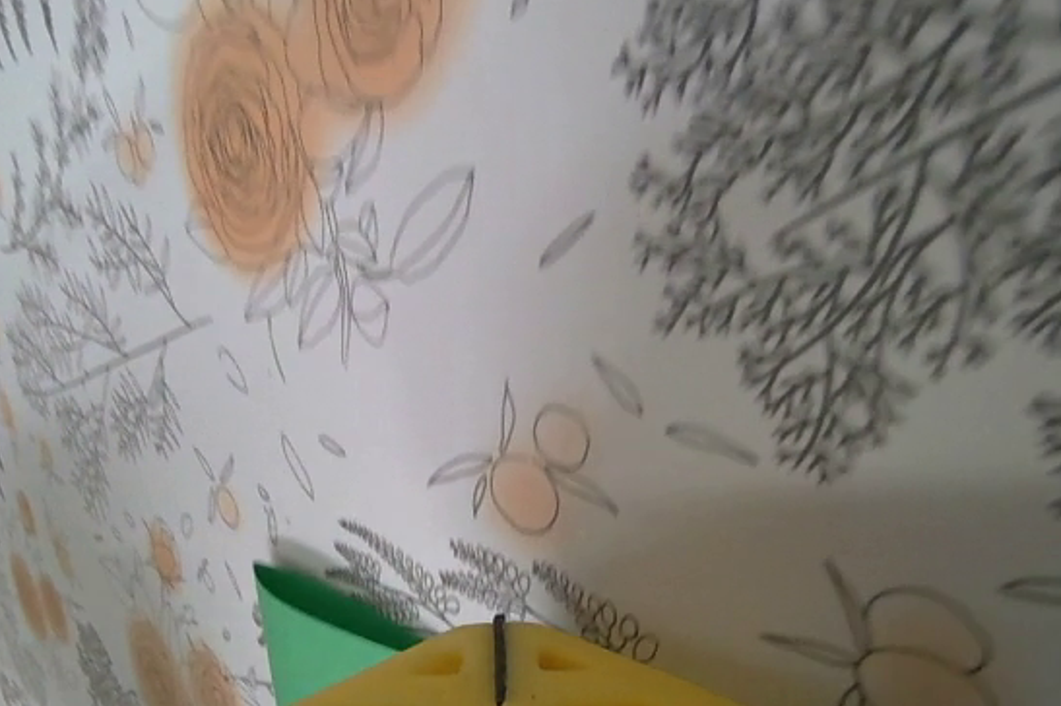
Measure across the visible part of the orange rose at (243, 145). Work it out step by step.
Real size ≈ 4.2 cm
Opposite edges: (223, 8), (262, 265)
Apparent size = sqrt((262 - 223)^2 + (265 - 8)^2) = 260 px
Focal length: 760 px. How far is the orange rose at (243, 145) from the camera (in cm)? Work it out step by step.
Distance from the camera = focal length * real size / apparent size = 760 * 4.2 / 260 = 12.3 cm
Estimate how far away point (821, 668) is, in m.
0.07
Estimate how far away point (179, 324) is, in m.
0.16
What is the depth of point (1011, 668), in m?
0.06
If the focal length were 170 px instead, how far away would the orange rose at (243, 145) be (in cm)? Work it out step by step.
Distance from the camera = focal length * real size / apparent size = 170 * 4.2 / 260 = 2.7 cm
